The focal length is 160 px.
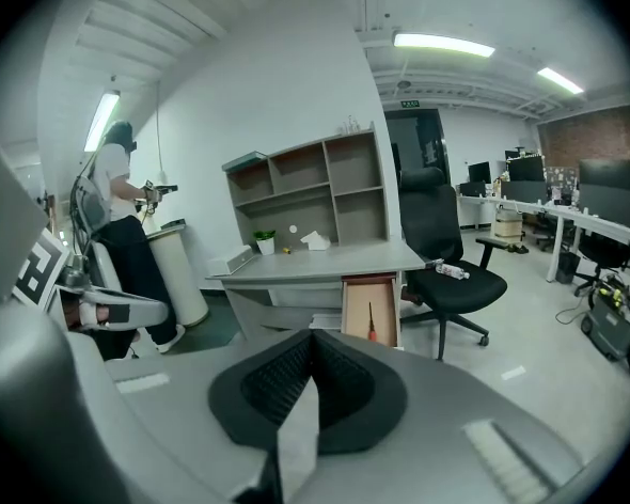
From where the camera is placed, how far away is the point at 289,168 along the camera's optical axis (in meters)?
0.913

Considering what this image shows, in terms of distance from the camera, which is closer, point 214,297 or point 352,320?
point 352,320

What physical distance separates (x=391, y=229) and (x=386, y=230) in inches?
3.48

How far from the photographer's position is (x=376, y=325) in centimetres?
54.7

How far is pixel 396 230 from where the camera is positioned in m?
0.877

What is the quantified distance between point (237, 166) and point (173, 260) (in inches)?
31.51

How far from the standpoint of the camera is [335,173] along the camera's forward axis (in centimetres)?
86.3

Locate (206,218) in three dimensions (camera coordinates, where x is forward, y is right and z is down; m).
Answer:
(1.186, -0.899, -0.279)

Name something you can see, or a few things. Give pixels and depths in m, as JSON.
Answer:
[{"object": "screwdriver", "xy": [371, 320], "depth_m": 0.559}]

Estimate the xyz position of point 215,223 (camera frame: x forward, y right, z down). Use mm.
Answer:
(1179, -805, -228)

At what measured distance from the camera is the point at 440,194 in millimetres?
998

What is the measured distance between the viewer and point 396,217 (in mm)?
855

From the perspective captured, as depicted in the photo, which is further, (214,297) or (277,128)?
(214,297)

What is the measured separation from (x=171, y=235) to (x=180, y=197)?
0.506m

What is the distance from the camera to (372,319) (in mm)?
559

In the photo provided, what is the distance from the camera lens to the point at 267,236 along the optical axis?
939 millimetres

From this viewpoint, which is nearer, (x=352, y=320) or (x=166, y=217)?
(x=352, y=320)

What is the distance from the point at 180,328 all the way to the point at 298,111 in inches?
66.87
